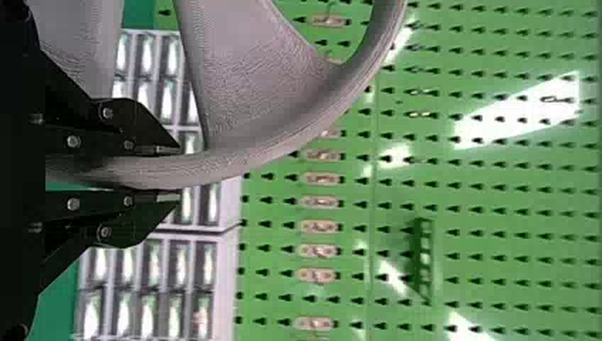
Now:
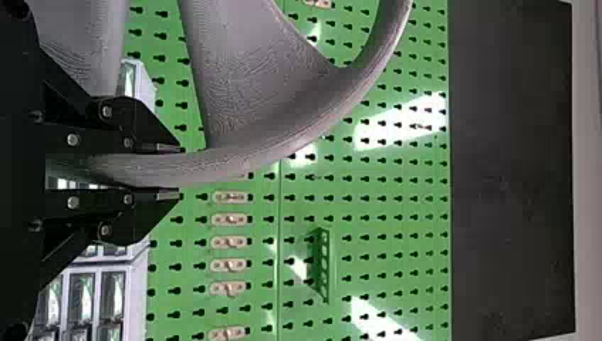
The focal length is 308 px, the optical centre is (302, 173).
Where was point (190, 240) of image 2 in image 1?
[279, 222]
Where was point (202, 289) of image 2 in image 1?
[289, 273]
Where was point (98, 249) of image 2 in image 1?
[193, 219]
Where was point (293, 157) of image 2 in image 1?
[388, 136]
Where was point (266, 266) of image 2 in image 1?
[357, 256]
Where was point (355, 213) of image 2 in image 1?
[464, 204]
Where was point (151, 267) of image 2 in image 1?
[241, 246]
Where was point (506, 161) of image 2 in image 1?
out of view
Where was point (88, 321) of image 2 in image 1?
[183, 287]
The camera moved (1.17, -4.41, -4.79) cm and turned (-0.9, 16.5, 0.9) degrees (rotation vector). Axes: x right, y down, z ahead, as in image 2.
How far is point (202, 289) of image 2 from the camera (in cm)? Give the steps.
In image 1: (289, 273)
Lens distortion: small
With the camera's turn undone = (289, 273) rotated by (0.9, -16.5, -0.9) degrees = (198, 274)
Shift in y = 274 - 289 = -15 px
Pixels from centre = 274 - 173 = 101 px
Depth = (focal length × move down - pixels from centre × move ahead) / shift = (308 × (-4.41) - 101 × (-4.79)) / (-15) = (-1358.28 - (-483.79)) / (-15) = -874.49 / (-15) = 58.3 cm
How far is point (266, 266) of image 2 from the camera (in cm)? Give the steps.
In image 1: (357, 256)
Lens distortion: small
With the camera's turn undone = (357, 256) rotated by (0.9, -16.5, -0.9) degrees = (269, 250)
Shift in y = 250 - 266 = -16 px
Pixels from centre = 250 - 173 = 77 px
Depth = (focal length × move down - pixels from centre × move ahead) / shift = (308 × (-4.41) - 77 × (-4.79)) / (-16) = (-1358.28 - (-368.83)) / (-16) = -989.45 / (-16) = 61.8 cm
